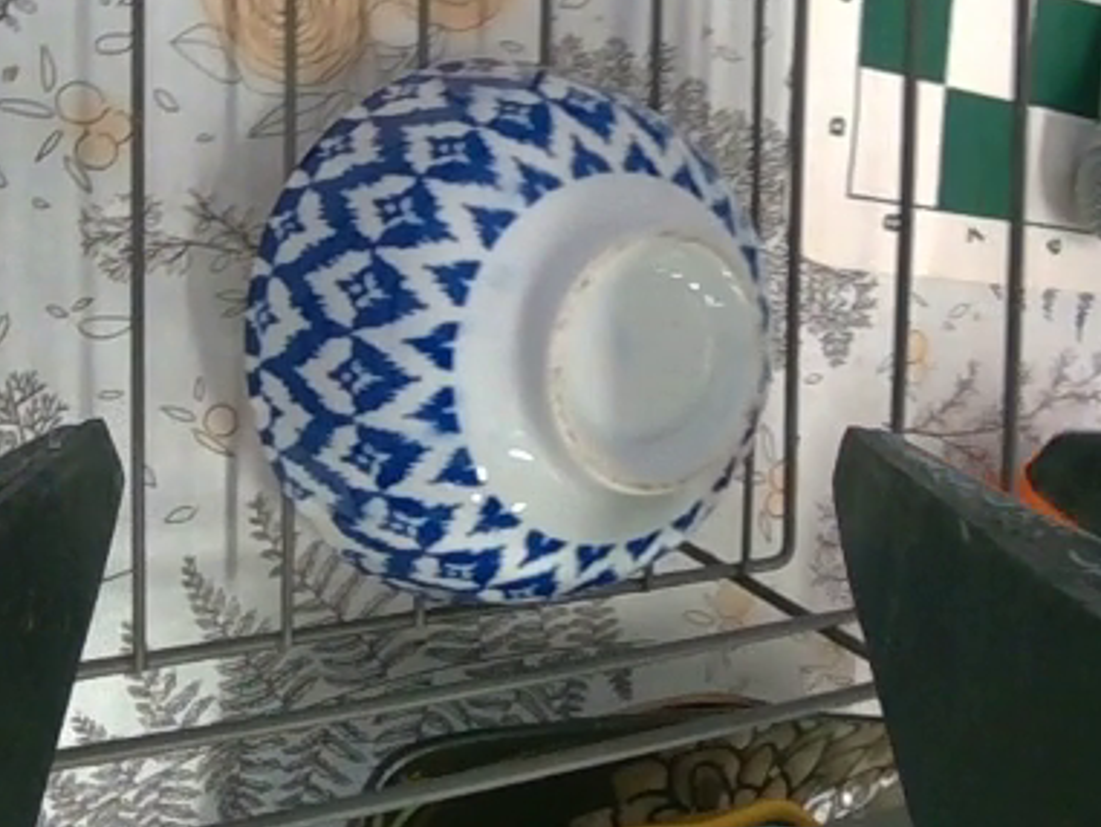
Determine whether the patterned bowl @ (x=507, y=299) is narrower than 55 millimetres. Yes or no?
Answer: No
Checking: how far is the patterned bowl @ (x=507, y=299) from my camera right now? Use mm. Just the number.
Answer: 217
